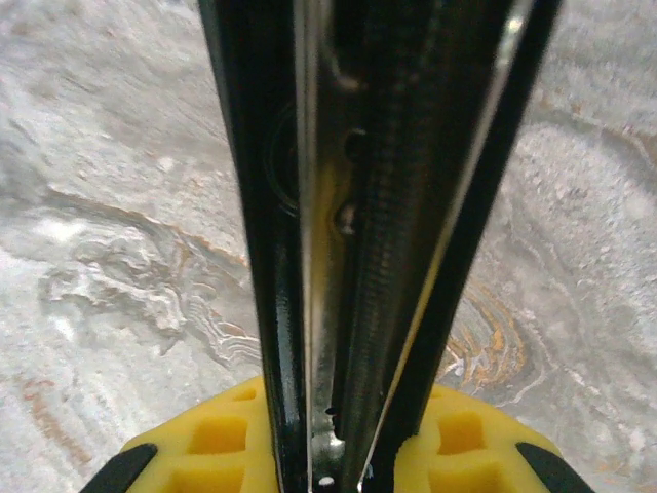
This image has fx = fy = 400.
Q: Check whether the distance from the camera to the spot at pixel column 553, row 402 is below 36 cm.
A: yes
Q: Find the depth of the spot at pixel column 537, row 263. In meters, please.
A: 0.196
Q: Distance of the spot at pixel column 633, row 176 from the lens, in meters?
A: 0.197
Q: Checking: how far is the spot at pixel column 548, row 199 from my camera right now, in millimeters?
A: 202
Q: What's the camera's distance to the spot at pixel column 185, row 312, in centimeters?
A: 22.5
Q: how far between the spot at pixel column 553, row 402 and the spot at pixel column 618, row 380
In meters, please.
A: 0.030
